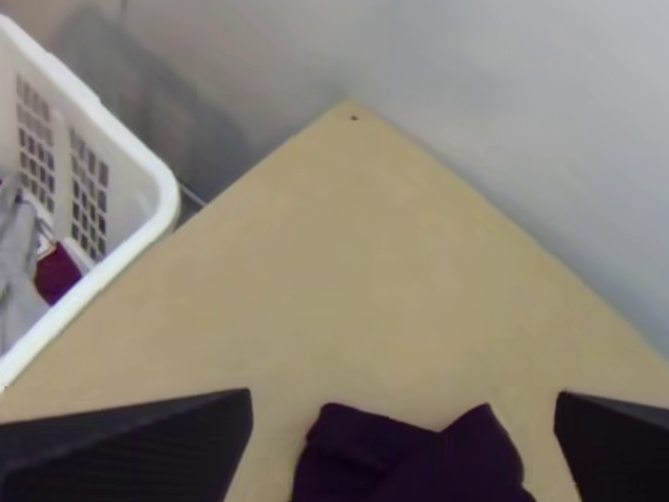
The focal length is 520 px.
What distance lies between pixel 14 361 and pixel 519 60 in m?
0.487

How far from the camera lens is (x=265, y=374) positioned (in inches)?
14.68

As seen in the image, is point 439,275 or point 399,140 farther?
point 399,140

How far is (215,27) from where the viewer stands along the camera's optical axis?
60.1 centimetres

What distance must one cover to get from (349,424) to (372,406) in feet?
0.148

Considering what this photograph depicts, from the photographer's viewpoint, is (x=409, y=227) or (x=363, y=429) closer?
(x=363, y=429)

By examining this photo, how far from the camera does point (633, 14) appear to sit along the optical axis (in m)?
0.344

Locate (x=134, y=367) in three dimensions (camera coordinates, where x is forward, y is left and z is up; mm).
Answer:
(346, 145, -81)

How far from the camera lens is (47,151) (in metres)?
0.546

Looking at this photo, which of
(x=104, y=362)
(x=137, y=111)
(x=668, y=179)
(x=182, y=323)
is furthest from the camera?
(x=137, y=111)

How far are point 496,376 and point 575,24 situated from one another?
1.041 ft

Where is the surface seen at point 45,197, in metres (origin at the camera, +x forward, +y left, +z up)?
(0.611, 0.384, 0.073)

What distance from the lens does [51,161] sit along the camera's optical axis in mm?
554

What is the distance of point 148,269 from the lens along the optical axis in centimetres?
38.7

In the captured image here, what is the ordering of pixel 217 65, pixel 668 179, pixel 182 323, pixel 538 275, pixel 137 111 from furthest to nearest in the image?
pixel 137 111, pixel 217 65, pixel 538 275, pixel 668 179, pixel 182 323

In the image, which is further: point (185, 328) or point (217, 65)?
point (217, 65)

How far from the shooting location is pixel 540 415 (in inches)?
16.53

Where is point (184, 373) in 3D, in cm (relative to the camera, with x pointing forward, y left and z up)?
(35.5, 10.9, -8.6)

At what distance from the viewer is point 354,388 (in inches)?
15.22

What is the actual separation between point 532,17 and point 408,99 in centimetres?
16.4

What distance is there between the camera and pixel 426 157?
0.543m

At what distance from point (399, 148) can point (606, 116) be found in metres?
0.216

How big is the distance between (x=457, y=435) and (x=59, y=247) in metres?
0.552
